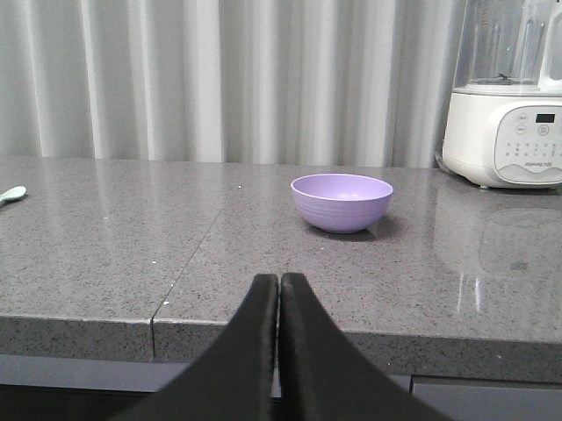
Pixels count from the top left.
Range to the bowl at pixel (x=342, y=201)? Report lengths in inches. 20.4 inches
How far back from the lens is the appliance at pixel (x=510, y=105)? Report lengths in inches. 28.4 inches
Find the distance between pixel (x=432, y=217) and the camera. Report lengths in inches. 25.4 inches
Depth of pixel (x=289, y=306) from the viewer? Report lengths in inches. 3.8 inches
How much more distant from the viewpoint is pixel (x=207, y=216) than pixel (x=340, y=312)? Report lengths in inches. 9.6 inches
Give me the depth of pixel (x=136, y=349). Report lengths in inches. 15.0 inches
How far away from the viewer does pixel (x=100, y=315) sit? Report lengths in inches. 15.1 inches
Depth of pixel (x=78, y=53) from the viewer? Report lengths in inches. 38.7 inches
